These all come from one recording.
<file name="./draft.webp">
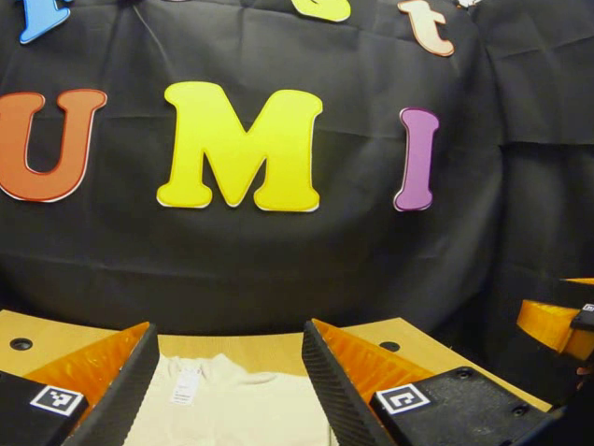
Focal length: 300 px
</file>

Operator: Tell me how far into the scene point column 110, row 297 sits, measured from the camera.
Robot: 53.7 cm
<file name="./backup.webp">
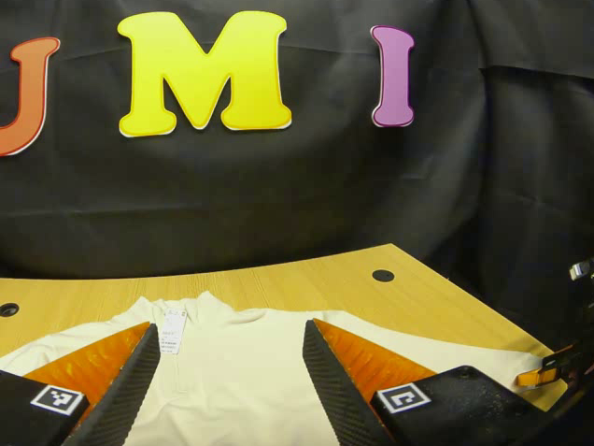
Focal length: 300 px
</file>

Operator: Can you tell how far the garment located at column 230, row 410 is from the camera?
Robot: 30.0 cm
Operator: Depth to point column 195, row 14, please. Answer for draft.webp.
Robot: 49.3 cm
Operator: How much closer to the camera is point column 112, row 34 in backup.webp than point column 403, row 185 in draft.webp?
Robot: 34.0 cm
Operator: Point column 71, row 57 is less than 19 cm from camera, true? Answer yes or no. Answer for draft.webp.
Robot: no
